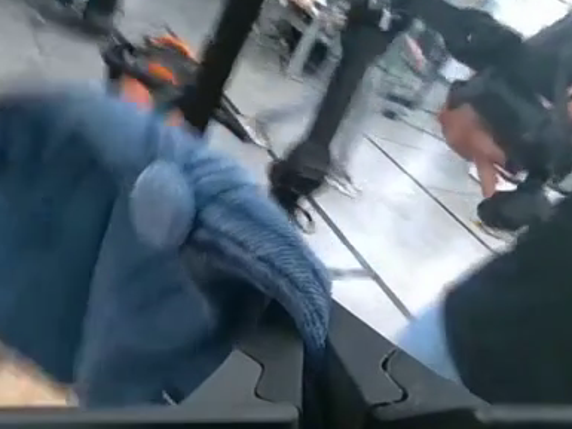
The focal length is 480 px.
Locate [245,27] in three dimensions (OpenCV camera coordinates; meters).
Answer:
(-0.051, -0.232, 0.603)

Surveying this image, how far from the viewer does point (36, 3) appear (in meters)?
3.80

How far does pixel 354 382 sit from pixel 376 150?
4836 millimetres

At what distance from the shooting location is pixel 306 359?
8.7 cm

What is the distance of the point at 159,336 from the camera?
127mm

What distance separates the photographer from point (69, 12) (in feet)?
12.87

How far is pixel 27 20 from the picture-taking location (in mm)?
3503

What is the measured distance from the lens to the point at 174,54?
8.209ft

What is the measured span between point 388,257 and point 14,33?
2937mm

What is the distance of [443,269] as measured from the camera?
332.0 cm

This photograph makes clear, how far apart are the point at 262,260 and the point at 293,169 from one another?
73.7cm

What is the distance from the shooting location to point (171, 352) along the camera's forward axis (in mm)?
126

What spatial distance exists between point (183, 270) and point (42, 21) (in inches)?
166.74

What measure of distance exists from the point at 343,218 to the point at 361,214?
243 millimetres

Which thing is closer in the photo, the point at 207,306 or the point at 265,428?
the point at 265,428

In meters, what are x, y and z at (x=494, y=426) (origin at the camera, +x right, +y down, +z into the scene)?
(0.015, 0.016, 0.036)

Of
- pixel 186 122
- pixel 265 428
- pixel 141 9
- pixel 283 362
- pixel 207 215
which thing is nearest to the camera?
pixel 265 428

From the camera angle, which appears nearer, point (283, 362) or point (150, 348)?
point (283, 362)

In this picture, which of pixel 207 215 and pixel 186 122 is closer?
pixel 207 215

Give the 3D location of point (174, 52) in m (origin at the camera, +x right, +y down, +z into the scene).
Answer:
(-0.587, -0.844, 2.509)

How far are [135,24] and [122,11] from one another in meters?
0.23

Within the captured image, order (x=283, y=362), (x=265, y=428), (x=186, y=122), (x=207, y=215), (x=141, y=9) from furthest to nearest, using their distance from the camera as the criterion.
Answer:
(x=141, y=9) > (x=186, y=122) > (x=207, y=215) > (x=283, y=362) > (x=265, y=428)

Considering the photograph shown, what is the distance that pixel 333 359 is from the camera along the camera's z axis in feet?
0.25
